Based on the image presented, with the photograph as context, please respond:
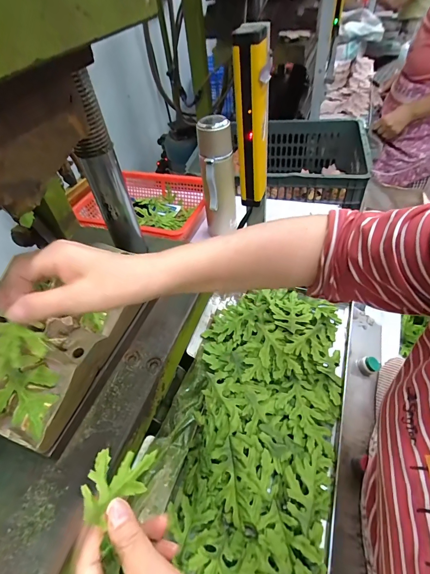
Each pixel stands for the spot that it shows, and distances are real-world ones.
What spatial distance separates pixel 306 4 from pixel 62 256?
1.084 m

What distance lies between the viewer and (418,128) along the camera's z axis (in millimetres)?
1006

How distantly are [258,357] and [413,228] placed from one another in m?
0.268

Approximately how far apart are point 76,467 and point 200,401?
18.5 centimetres

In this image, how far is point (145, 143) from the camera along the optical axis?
1.811m

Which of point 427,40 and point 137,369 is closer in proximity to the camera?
point 137,369

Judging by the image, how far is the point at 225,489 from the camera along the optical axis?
367 mm

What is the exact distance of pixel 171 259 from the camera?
0.270 metres

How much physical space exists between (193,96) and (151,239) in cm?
82.2

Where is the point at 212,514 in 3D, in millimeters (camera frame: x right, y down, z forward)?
(-3, 263, 361)

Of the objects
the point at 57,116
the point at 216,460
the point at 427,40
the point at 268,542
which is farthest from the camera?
the point at 427,40

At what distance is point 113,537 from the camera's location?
20.8 cm

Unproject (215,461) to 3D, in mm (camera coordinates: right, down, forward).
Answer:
(1, 213, 381)

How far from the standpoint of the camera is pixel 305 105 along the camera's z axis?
125.5 centimetres

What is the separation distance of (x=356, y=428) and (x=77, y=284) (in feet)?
1.438

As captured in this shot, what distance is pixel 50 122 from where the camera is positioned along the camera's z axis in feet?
0.803

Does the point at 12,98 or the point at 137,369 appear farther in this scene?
the point at 137,369

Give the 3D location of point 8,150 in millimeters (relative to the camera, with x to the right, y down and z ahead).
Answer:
(-144, -95, 218)

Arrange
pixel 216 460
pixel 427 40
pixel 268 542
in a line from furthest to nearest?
pixel 427 40, pixel 216 460, pixel 268 542

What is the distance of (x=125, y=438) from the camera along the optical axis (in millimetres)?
343

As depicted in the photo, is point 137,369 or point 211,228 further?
point 211,228

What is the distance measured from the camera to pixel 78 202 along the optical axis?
734mm

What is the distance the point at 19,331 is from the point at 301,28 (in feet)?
3.765
